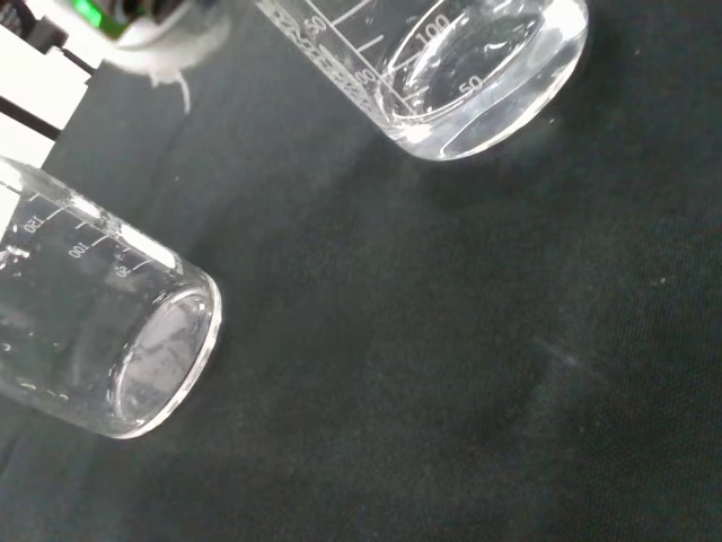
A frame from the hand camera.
**Question:** Next, the distance between the spot at (619, 295) and the spot at (428, 44). Measure in centimeters. Round it.
**Answer:** 7 centimeters

**Question:** Next, the distance between the spot at (293, 525) and the spot at (584, 44). Measure in centimeters. Round it.
**Answer:** 14 centimeters

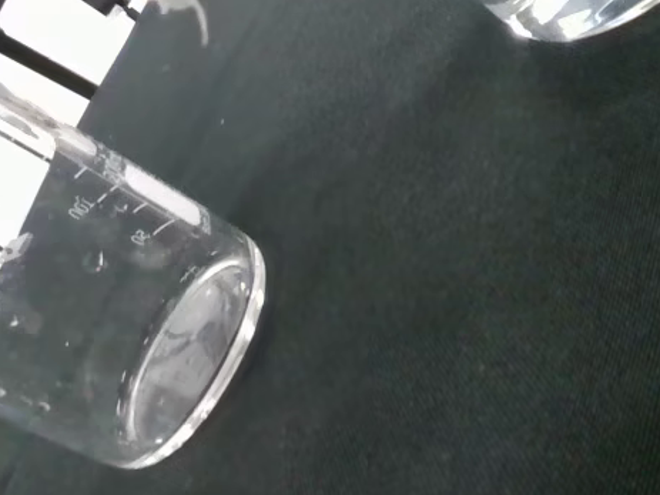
**Question:** Next, the distance between the spot at (523, 363) and the spot at (405, 183). Measure in centimeters. Round it.
**Answer:** 6 centimeters

**Question:** Next, the distance between the spot at (616, 437) and the spot at (314, 211). Measure in centimeters. Round it.
**Answer:** 12 centimeters

